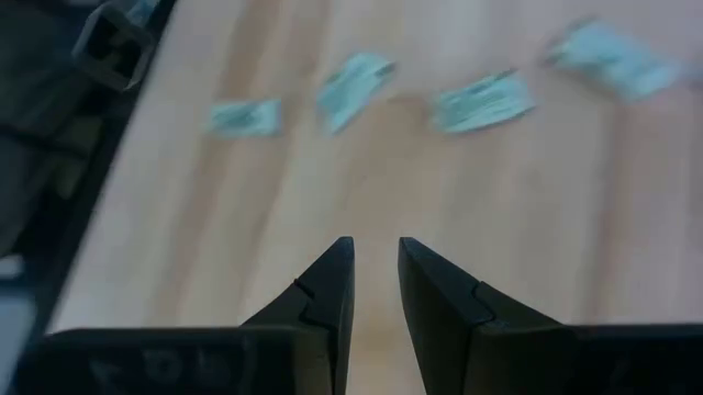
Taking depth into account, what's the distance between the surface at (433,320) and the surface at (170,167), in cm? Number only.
23.7
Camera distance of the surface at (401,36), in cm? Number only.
23.7
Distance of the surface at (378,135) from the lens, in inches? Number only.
8.8
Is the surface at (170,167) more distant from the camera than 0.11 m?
Yes
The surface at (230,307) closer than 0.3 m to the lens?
Yes
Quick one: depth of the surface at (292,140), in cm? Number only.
23.8
